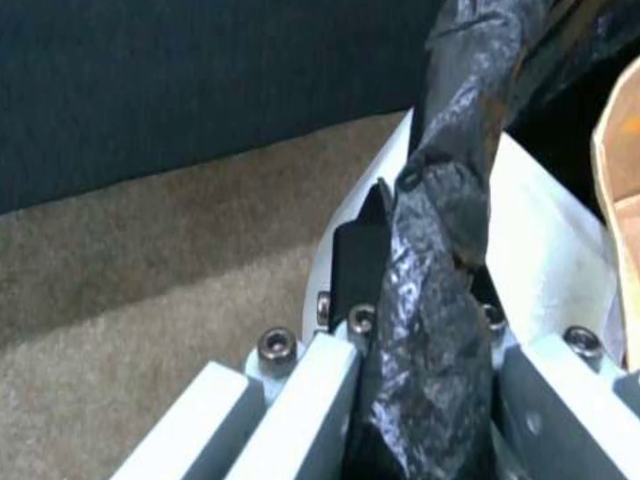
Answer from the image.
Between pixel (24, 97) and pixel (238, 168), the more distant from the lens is pixel (238, 168).
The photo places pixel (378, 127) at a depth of 54 centimetres.
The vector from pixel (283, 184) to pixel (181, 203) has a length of 11 centimetres.
